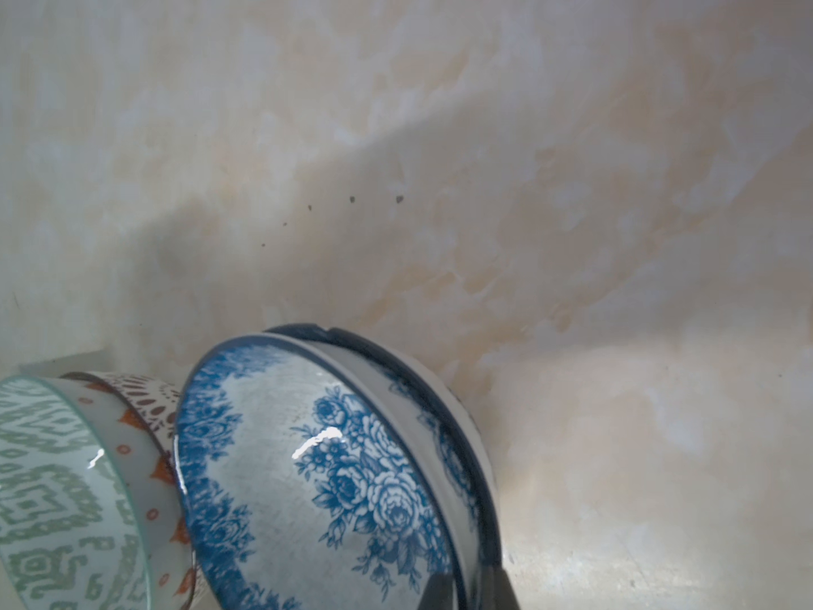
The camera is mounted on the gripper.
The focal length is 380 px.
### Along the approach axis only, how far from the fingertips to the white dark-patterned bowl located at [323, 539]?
0.035m.

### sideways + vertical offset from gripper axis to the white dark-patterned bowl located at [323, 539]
Left 0.052m, down 0.034m.

